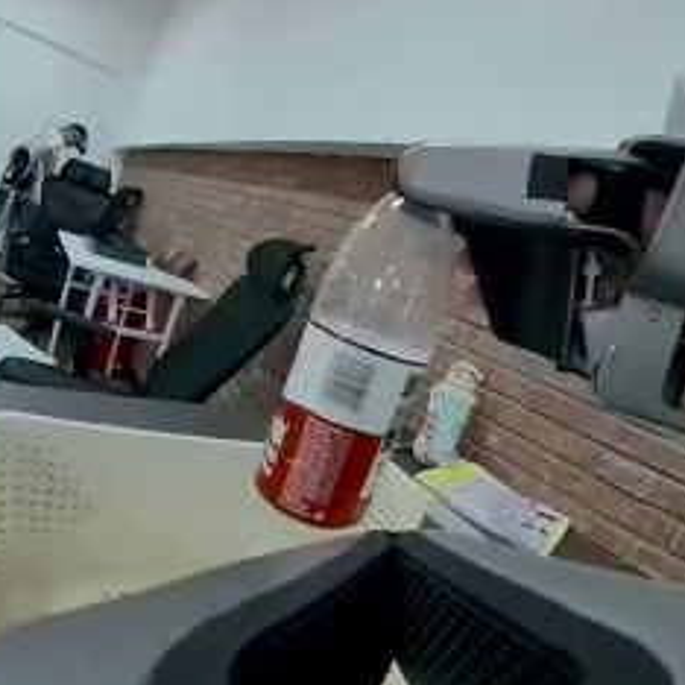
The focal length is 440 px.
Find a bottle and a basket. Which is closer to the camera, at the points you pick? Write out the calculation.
Bottle: at (384, 300), depth: about 19.2 cm
Basket: at (51, 516), depth: about 26.8 cm
Compare the depths: 19.2 < 26.8
Closer: bottle
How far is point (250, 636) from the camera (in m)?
0.07
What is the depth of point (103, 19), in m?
3.48
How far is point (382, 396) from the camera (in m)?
0.20
